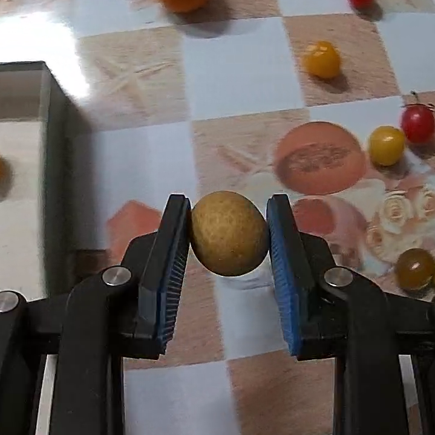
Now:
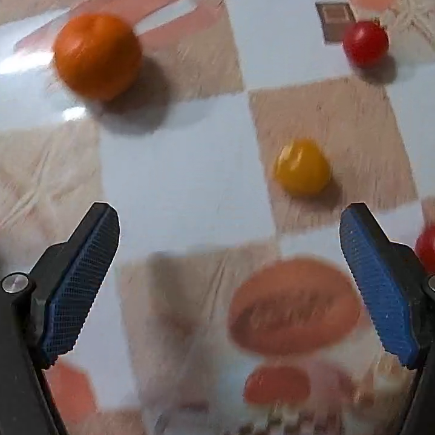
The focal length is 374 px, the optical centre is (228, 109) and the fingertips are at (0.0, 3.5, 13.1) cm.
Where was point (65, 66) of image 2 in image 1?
out of view
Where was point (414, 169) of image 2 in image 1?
[396, 75]
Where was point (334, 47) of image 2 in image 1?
out of view
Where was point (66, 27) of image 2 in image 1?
out of view
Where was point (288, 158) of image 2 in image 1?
[313, 50]
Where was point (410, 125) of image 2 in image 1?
[392, 48]
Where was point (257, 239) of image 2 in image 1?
[292, 108]
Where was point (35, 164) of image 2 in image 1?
[127, 56]
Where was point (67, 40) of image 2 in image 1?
out of view
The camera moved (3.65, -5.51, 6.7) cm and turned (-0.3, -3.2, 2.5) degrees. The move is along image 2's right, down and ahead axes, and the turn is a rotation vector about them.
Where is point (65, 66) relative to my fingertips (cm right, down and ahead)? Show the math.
Match in image 1: out of view, so can't triangulate
Depth by eye ≈ 13.8 cm
Right of the camera ≈ -6.5 cm
Down from the camera ≈ -1.7 cm
From the fingertips = (right, down, depth) - fingertips = (-6.5, -1.7, 13.8) - (0.0, 3.5, 13.1) = (-6.5, -5.2, 0.7) cm
Would the fingertips close on that exact spot? no
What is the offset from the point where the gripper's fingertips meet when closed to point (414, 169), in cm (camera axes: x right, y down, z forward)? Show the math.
Match in image 1: (396, 75)
Lens distortion: too large to triangulate
Depth by eye ≈ 15.2 cm
Right of the camera ≈ 8.3 cm
Down from the camera ≈ 2.7 cm
From the fingertips = (right, down, depth) - fingertips = (8.3, 2.7, 15.2) - (0.0, 3.5, 13.1) = (8.3, -0.8, 2.1) cm
Would the fingertips close on that exact spot? no
